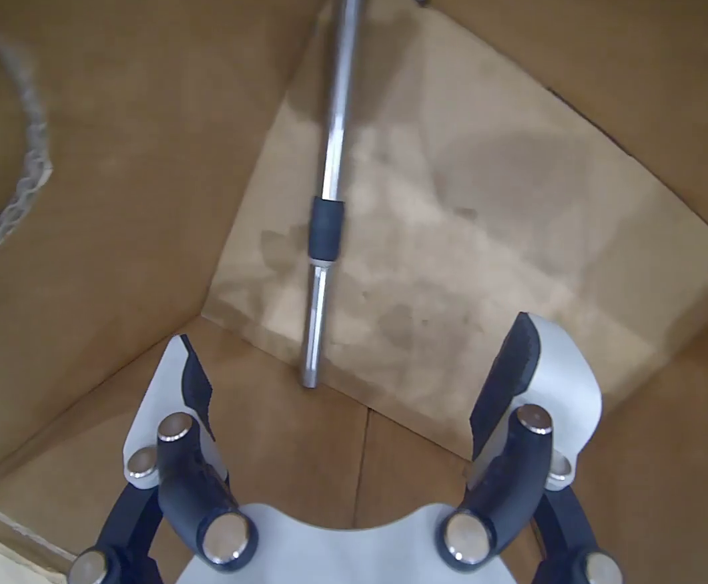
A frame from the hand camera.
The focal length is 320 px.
Of point (364, 92) and point (418, 325), which sits deeper in the scene?

Point (418, 325).

Judging by depth only, is point (639, 390) nearer to the viewer than the metal rod seen at (330, 170)? Write 1 for yes and 0 for no.

0

camera to point (592, 244) distance pls

About 7.4 inches.

Using depth, how far is the metal rod seen at (330, 170) from point (592, 244)?

About 6.4 inches.

depth of point (684, 269)

About 7.3 inches.

what is distance of point (660, 364) to the camera

About 8.2 inches.

Is point (636, 296) less than 5 inches out from the lens? Write 1 for yes and 0 for no.

0

